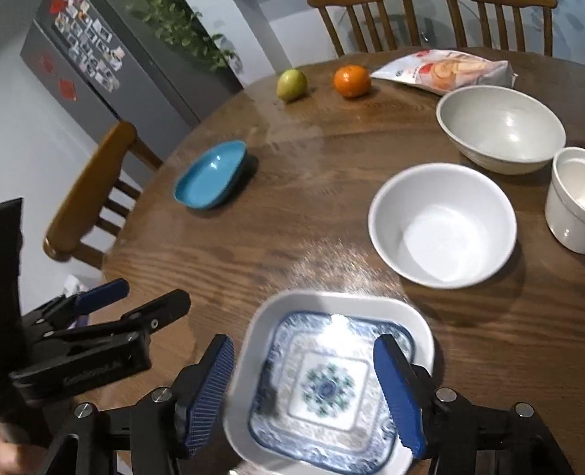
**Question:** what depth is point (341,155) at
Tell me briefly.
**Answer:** Roughly 347 millimetres.

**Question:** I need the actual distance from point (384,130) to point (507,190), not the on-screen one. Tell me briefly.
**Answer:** Straight line: 176 millimetres.

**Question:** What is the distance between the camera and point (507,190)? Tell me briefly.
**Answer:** 222 millimetres.

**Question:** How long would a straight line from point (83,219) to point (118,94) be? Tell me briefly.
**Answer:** It comes to 943 millimetres.

